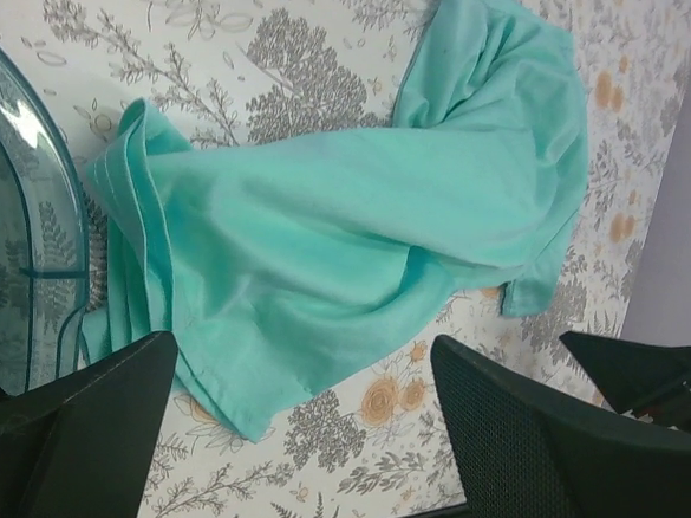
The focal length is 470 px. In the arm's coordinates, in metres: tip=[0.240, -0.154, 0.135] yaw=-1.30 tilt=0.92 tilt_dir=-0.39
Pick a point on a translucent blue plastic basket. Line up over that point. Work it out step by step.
Translucent blue plastic basket: pixel (7, 312)
Spot straight below the gripper: (174, 293)
Error right in the picture ≈ -0.069 m
Error up in the picture ≈ -0.004 m
Picture right, in the arm's axes = (cos(yaw), sin(yaw)) = (cos(-1.30), sin(-1.30)) = (0.267, -0.964)
Picture up, in the arm's axes = (-sin(yaw), cos(yaw)) = (0.964, 0.267)
Move = error right * picture right + error up * picture up = -0.069 * (0.267, -0.964) + (-0.004) * (0.964, 0.267) = (-0.022, 0.065) m
Target = tip + move = (0.240, -0.154) + (-0.022, 0.065) = (0.218, -0.089) m
Distance to move = sqrt((-0.022)^2 + 0.065^2) = 0.069 m
Lined up before moving (within 0.02 m)? 0.069 >= 0.02, so no
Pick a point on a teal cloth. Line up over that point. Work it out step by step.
Teal cloth: pixel (293, 259)
Spot straight below the gripper: (174, 293)
Error right in the picture ≈ 0.066 m
Error up in the picture ≈ 0.012 m
Picture right, in the arm's axes = (cos(yaw), sin(yaw)) = (cos(-1.30), sin(-1.30)) = (0.267, -0.964)
Picture up, in the arm's axes = (-sin(yaw), cos(yaw)) = (0.964, 0.267)
Move = error right * picture right + error up * picture up = 0.066 * (0.267, -0.964) + 0.012 * (0.964, 0.267) = (0.029, -0.060) m
Target = tip + move = (0.240, -0.154) + (0.029, -0.060) = (0.269, -0.214) m
Distance to move = sqrt(0.029^2 + (-0.060)^2) = 0.067 m
Lined up before moving (within 0.02 m)? 0.067 >= 0.02, so no
